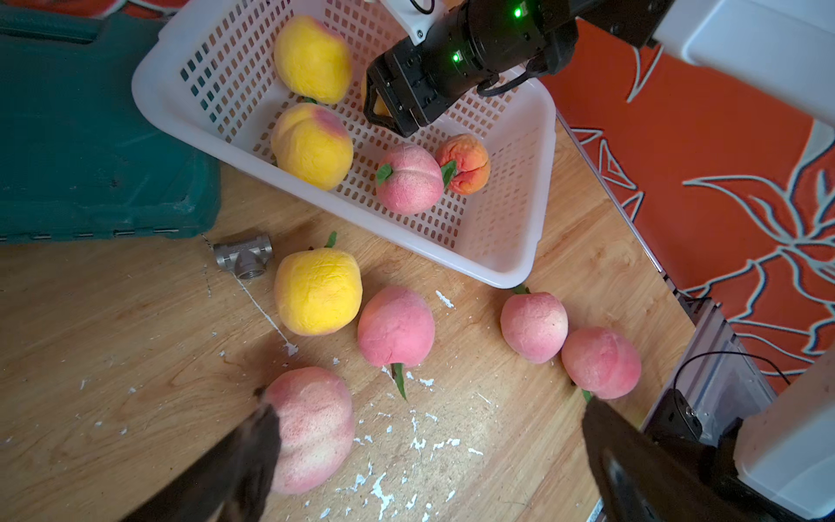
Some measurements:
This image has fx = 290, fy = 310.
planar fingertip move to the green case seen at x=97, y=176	left 10.1 in, up 1.4 in
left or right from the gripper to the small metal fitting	left
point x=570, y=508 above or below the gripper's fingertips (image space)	below
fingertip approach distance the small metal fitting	7.2 in
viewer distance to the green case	9.0 in
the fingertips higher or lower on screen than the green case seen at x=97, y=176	lower
